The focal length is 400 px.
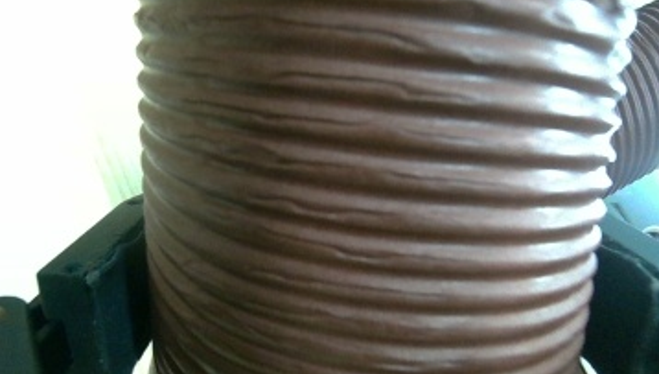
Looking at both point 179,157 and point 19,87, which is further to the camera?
point 19,87

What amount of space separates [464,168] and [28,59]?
0.19 m

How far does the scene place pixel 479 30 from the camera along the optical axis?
0.04 m

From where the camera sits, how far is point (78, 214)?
146 mm

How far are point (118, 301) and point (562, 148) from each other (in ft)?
0.22

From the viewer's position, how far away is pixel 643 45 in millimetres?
165

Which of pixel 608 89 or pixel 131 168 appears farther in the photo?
pixel 131 168

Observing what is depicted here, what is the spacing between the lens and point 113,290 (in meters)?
0.06

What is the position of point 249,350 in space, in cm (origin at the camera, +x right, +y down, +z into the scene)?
(-1.1, 2.2, 5.2)

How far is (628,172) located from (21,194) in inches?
9.47

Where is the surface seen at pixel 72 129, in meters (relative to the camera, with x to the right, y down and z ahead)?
(-0.107, -0.024, 0.162)

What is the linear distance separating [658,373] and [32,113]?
0.20 meters

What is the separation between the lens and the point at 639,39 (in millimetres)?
166

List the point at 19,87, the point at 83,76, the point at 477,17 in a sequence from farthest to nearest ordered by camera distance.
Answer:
1. the point at 83,76
2. the point at 19,87
3. the point at 477,17

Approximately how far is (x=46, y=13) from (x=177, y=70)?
18.1 centimetres

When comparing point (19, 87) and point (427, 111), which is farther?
point (19, 87)

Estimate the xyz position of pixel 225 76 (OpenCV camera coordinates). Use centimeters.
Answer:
(-1.3, -1.3, 4.8)

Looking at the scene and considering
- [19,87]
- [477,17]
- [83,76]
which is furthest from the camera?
[83,76]

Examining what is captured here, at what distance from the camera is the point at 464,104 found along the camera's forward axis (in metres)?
0.04

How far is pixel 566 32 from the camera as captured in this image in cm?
4.8

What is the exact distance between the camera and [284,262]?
0.05 metres

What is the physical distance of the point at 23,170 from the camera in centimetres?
13.5

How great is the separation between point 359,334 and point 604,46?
0.156ft
